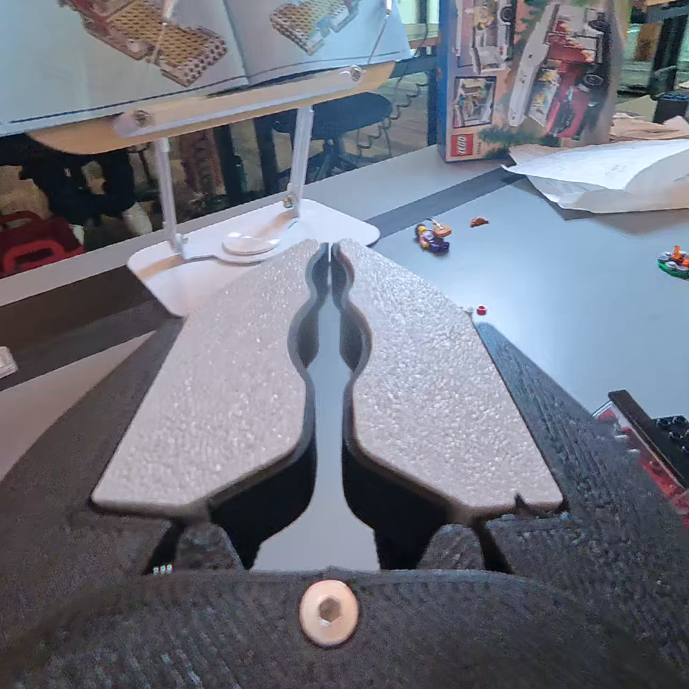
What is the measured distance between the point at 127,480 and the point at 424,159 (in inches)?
27.42

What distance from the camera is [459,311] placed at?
0.328 feet

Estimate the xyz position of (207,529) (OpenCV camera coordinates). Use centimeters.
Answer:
(-1.7, 2.2, 6.4)

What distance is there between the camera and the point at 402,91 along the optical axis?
3.728m

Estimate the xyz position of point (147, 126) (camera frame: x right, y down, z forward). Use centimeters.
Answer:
(-13.9, -15.5, 31.9)

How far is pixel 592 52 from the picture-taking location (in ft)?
1.879

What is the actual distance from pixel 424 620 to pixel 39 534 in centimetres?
4.6

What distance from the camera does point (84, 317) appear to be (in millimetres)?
415

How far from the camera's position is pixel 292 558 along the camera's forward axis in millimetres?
244

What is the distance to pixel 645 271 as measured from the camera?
411 mm

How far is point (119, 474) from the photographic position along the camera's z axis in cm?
7.0

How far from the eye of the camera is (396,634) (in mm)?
53

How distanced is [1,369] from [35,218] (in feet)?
5.893

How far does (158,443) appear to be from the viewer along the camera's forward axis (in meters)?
0.073

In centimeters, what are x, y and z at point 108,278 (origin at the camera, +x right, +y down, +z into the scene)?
(-23.3, -6.9, 46.7)
